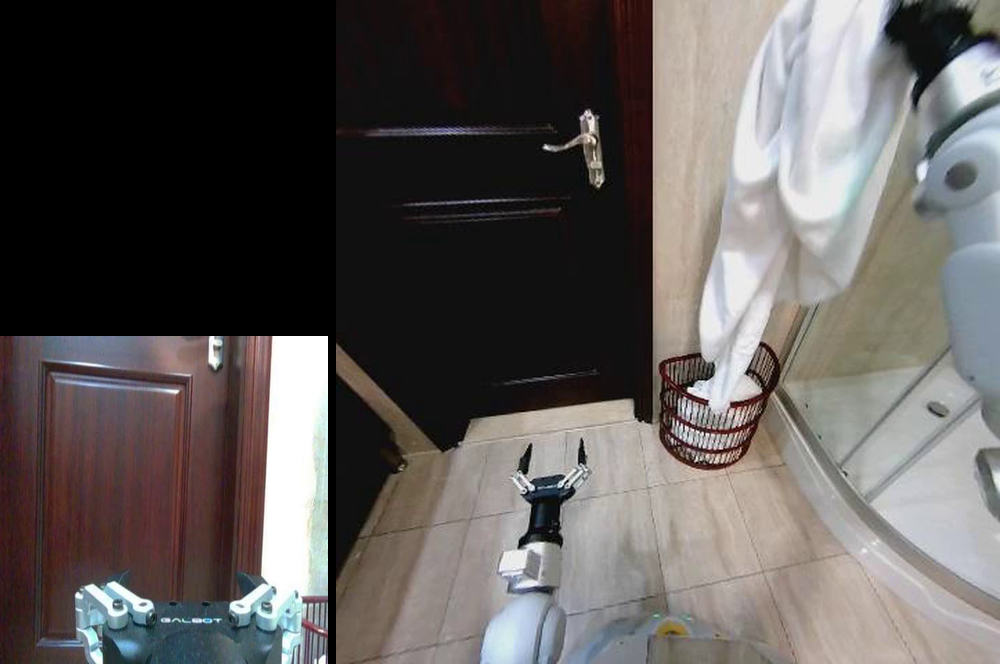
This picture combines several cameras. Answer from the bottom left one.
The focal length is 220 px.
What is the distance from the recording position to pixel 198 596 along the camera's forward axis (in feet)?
2.28

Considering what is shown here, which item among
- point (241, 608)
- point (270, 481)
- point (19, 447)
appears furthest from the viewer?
point (19, 447)

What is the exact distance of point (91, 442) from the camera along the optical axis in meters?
0.68

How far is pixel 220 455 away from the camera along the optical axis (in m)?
0.69

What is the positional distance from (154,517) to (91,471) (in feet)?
0.70

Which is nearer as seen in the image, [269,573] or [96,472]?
[269,573]

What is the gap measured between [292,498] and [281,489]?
0.04m

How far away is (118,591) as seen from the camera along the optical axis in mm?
143

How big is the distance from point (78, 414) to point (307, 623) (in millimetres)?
709

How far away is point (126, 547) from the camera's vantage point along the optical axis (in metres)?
0.69

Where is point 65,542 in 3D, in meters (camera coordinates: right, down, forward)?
(-0.294, 0.096, 0.680)

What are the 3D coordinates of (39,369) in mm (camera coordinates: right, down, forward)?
(-363, -285, 662)

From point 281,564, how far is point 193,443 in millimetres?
366

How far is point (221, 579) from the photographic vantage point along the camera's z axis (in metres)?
0.67

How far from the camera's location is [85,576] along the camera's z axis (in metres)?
0.69

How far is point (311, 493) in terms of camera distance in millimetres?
602

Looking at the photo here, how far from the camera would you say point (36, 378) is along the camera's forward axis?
2.173ft

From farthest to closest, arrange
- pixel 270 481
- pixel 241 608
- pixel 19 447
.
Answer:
pixel 19 447, pixel 270 481, pixel 241 608

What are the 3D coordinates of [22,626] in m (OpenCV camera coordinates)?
(-0.424, 0.283, 0.678)

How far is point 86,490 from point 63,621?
1.018 ft

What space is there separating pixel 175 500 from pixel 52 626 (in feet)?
1.56

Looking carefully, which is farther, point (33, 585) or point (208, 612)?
point (33, 585)

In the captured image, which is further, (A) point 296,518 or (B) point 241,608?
(A) point 296,518
